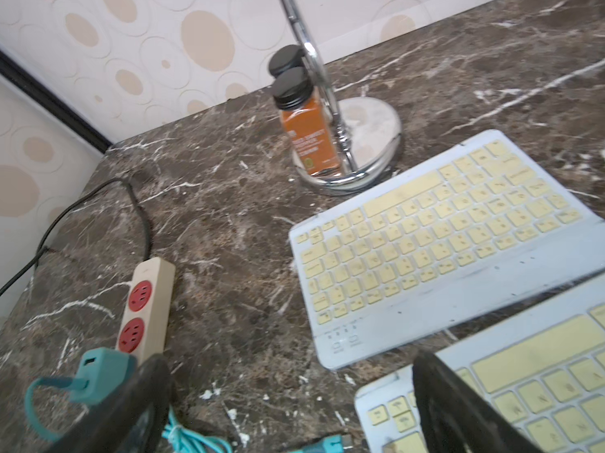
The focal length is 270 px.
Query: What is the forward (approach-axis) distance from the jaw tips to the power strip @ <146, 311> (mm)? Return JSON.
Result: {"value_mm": 179}
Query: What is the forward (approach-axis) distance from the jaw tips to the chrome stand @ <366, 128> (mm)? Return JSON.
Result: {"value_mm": 284}
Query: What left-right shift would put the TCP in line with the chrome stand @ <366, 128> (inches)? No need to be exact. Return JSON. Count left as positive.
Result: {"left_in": -4}
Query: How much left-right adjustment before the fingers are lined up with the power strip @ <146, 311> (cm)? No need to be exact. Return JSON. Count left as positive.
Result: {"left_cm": 17}
